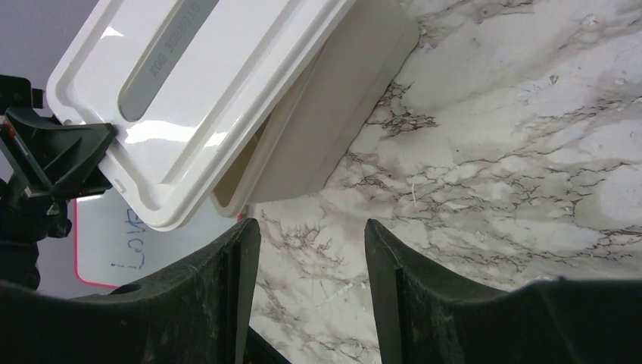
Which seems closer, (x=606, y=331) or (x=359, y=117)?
(x=606, y=331)

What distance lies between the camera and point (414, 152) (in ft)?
1.164

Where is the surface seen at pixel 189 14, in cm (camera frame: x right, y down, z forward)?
(-11.8, -15.0, 28.8)

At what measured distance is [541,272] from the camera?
0.268 m

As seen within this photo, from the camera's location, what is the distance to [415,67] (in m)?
0.354

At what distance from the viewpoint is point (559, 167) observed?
0.260m

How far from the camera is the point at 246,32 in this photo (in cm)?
26.8

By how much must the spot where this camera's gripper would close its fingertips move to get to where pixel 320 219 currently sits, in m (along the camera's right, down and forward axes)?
(0.002, 0.031, 0.312)

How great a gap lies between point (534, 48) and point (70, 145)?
424mm

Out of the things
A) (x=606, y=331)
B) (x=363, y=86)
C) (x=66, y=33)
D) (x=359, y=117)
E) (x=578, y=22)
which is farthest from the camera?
(x=66, y=33)

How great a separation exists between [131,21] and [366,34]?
8.59 inches

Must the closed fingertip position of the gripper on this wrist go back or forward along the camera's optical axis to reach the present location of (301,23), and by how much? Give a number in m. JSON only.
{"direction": "forward", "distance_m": 0.105}

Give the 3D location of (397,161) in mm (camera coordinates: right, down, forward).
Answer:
(84, -25, 371)

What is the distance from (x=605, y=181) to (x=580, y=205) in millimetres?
24

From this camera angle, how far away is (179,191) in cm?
28.2

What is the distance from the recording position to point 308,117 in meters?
0.315

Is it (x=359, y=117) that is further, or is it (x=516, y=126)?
(x=359, y=117)

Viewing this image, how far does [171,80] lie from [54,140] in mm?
137

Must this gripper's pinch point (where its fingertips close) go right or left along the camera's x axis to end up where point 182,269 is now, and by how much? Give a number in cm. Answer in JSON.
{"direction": "left", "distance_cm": 3.3}

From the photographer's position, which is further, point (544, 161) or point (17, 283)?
point (17, 283)

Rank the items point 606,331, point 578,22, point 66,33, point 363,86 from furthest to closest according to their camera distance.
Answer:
1. point 66,33
2. point 363,86
3. point 578,22
4. point 606,331

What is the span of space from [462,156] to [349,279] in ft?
0.685

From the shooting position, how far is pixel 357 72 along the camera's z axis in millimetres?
316

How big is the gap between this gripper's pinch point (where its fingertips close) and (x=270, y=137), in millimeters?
168

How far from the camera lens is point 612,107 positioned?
23.6cm

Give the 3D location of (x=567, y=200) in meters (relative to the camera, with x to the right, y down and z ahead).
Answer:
(0.193, 0.013, 0.256)

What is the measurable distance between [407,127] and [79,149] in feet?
1.076
